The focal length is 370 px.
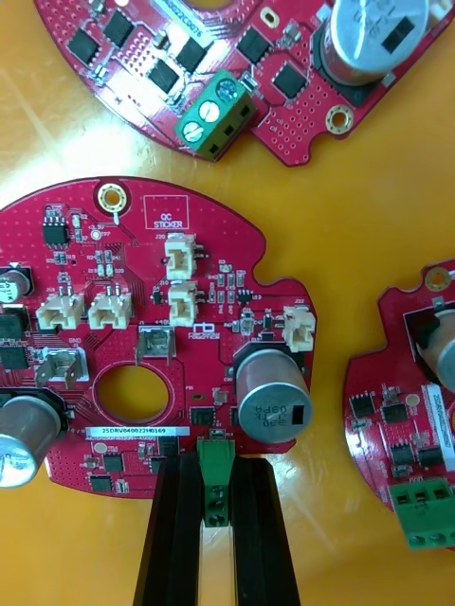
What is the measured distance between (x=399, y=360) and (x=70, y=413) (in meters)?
0.088

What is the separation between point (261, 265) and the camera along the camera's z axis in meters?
0.096

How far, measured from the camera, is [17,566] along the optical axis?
123 mm

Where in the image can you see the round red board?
(142, 313)

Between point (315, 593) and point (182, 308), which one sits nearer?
point (182, 308)

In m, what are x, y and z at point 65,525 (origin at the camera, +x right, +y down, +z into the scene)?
(-0.049, 0.075, 0.119)

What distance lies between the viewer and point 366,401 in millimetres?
102

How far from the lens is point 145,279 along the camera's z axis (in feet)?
0.283

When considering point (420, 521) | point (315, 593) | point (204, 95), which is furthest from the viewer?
point (315, 593)

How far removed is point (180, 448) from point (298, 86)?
9.4 cm

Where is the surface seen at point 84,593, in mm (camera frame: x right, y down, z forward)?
(-46, 102, 126)

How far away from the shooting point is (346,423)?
0.105 metres

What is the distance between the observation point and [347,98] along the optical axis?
0.081 m

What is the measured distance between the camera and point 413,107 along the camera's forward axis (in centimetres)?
8.5

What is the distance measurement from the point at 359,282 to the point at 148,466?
7.6 cm

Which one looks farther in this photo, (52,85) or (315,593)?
(315,593)

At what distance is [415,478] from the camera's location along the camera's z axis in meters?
0.107

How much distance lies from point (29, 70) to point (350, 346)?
105 millimetres
